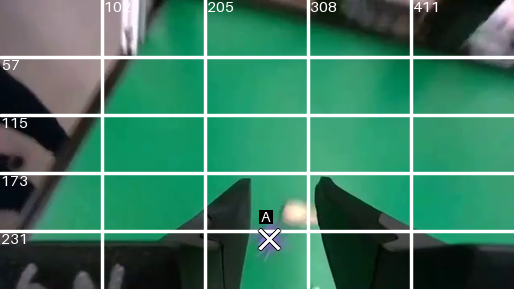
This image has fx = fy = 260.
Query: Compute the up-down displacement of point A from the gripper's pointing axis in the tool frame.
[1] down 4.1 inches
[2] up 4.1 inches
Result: [1]
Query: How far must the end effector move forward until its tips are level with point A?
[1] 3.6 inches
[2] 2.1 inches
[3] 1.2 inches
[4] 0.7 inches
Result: [1]
